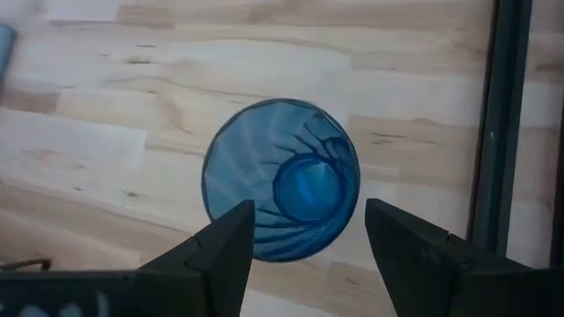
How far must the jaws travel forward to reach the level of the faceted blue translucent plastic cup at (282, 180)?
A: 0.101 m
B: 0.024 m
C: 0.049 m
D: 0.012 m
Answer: C: 0.049 m
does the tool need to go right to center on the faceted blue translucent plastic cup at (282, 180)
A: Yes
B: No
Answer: B: No
